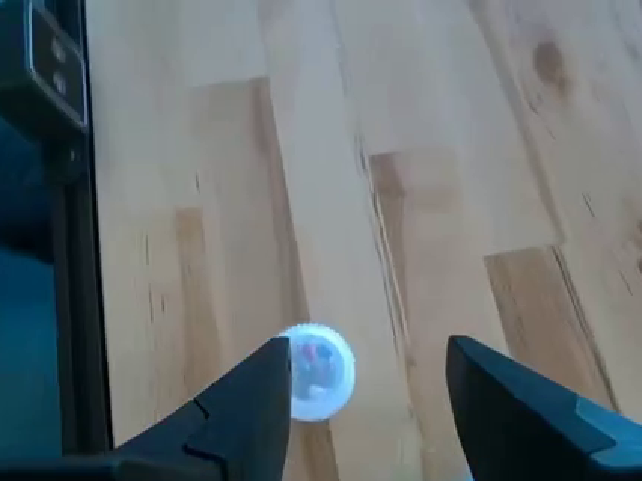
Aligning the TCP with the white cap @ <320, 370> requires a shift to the left.
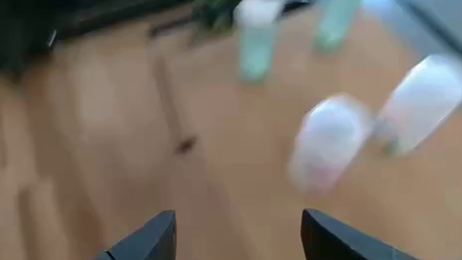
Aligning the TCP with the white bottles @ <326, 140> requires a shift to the right.
